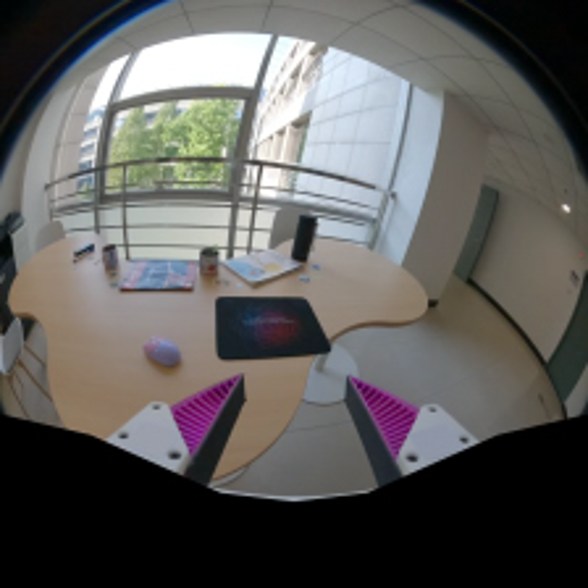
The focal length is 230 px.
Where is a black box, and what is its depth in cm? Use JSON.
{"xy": [303, 240], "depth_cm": 98.9}
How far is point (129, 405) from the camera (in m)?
0.325
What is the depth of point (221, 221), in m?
2.010
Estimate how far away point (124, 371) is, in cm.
38.5
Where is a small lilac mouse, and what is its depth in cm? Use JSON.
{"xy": [164, 350], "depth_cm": 43.5}
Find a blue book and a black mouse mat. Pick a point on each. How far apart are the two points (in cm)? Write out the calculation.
Blue book: at (156, 274), depth ≈ 72.2 cm
Black mouse mat: at (271, 326), depth ≈ 62.9 cm
Gap across the image ≈ 46.6 cm
Depth gap = 72.2 − 62.9 = 9.3 cm
Distance = √(gap across the image² + depth gap²) = √(46.6² + 9.3²) = 47.5 cm
